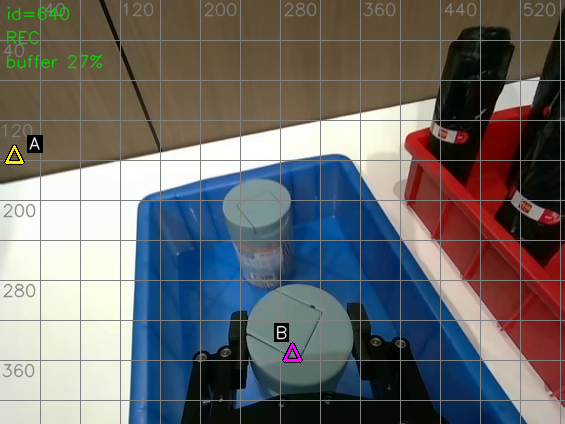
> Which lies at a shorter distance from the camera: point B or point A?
point B
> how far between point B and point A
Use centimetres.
41
